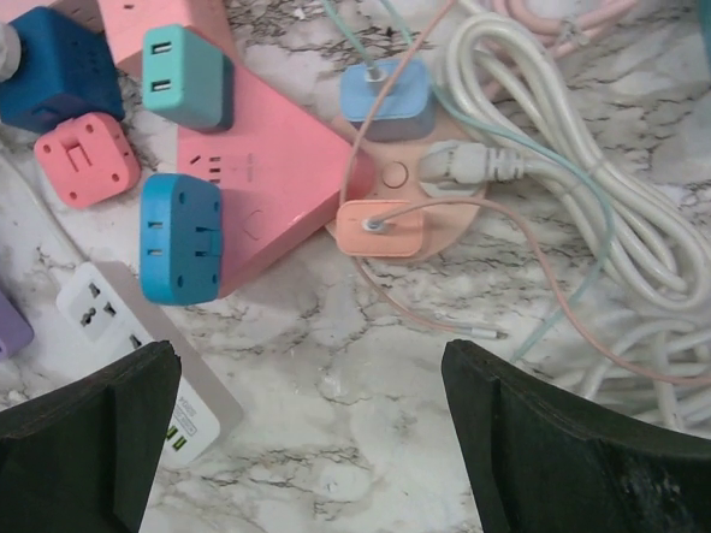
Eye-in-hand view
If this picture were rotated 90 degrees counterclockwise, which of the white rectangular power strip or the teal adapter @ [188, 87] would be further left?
The teal adapter

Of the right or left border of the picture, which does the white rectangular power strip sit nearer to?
Left

